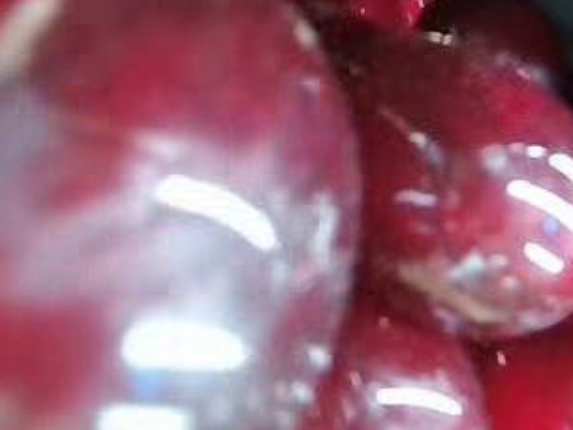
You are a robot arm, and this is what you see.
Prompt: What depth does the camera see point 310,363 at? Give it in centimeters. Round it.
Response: 5 cm.

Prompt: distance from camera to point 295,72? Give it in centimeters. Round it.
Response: 5 cm.

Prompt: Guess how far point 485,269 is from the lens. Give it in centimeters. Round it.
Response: 5 cm.

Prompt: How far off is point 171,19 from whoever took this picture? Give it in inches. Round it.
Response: 2 in.

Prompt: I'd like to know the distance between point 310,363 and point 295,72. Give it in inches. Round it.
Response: 1 in.

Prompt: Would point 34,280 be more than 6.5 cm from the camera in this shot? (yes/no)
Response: No.

